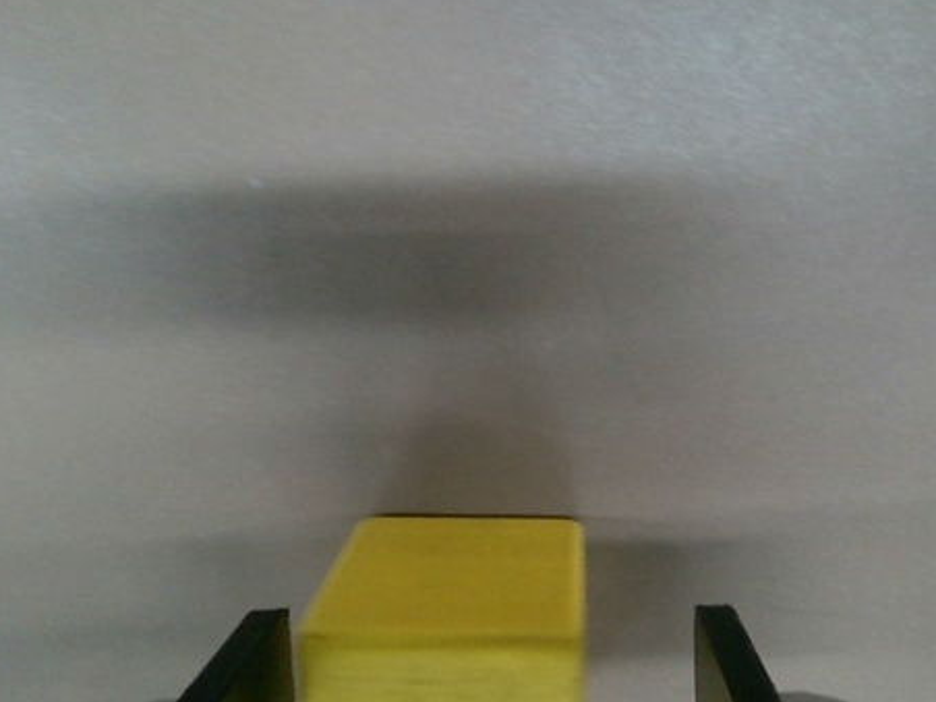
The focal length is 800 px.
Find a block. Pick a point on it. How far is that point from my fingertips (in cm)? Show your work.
Where the fingertips would meet: pixel (492, 632), depth: about 16.4 cm
Block: pixel (442, 647), depth: about 13.6 cm
Forward = object depth - fingertip depth = 13.6 - 16.4 = -2.8 cm
Right of the fingertips: about -0.7 cm
Down from the fingertips: about -0.8 cm
Distance = sqrt(forward^2 + right^2 + down^2) = sqrt((-2.8)^2 + (-0.7)^2 + (-0.8)^2) = 3.0 cm
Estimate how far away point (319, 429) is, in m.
0.177
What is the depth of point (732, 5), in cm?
15.6
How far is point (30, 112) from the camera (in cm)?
16.5
